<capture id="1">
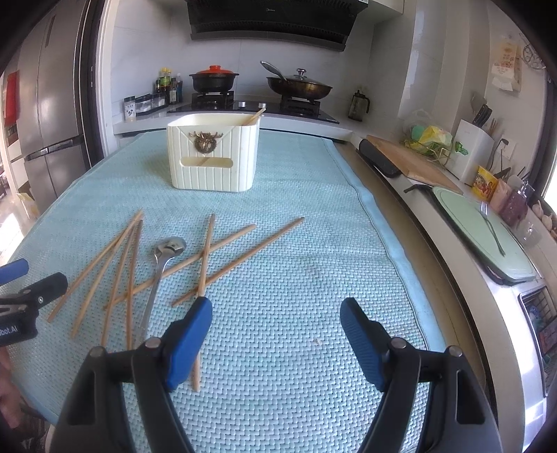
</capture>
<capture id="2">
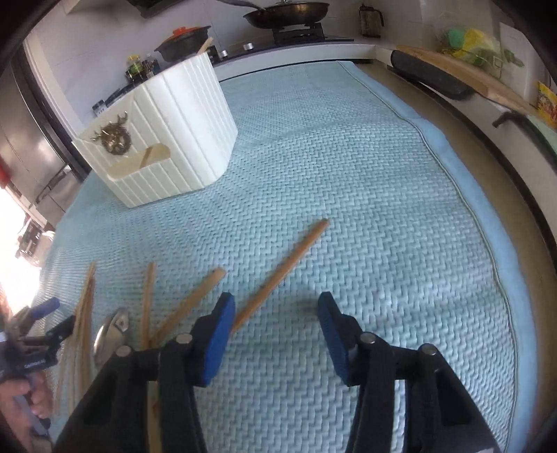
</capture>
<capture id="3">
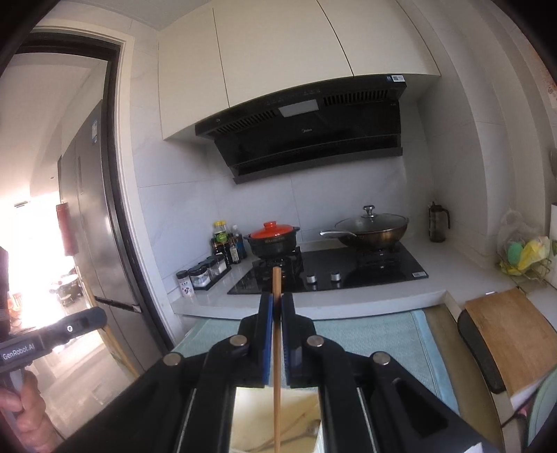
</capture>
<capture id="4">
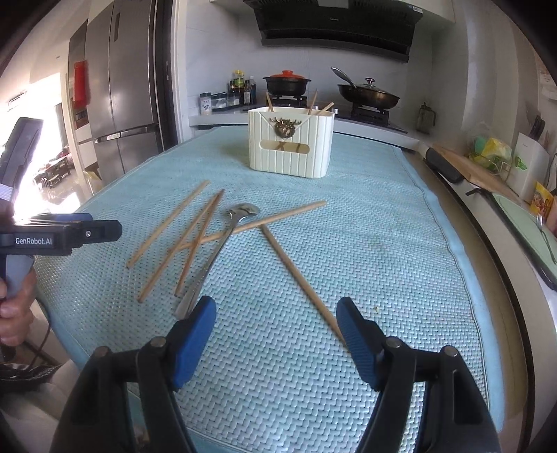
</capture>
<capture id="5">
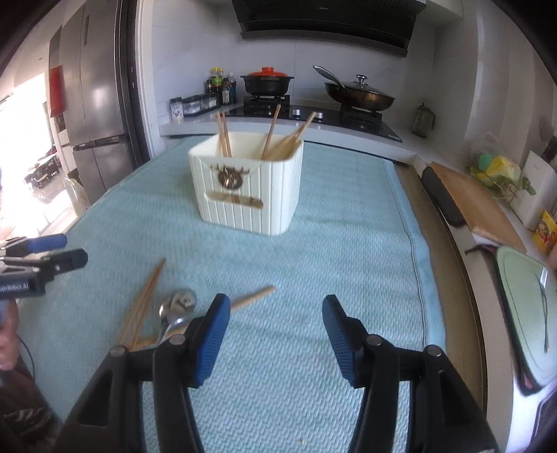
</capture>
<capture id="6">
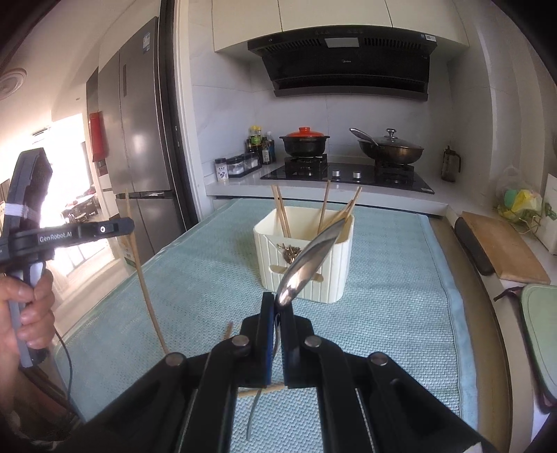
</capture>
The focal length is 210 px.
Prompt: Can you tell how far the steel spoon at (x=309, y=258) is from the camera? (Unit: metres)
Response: About 0.138 m

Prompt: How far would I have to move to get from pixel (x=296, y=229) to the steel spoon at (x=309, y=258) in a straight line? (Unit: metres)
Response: About 0.318 m

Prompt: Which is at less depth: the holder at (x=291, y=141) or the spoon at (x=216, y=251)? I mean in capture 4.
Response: The spoon

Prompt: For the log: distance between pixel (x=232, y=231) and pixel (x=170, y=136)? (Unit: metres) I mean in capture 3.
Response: About 0.634 m

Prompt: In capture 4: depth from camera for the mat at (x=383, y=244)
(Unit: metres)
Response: About 0.255 m

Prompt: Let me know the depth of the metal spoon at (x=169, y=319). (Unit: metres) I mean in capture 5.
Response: About 0.229 m

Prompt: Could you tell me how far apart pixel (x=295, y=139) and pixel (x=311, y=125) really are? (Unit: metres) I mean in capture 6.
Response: About 0.356 m

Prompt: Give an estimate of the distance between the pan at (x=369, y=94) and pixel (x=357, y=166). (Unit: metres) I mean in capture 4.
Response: About 0.582 m

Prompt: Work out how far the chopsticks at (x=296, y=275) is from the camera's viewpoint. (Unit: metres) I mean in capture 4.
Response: About 0.215 m

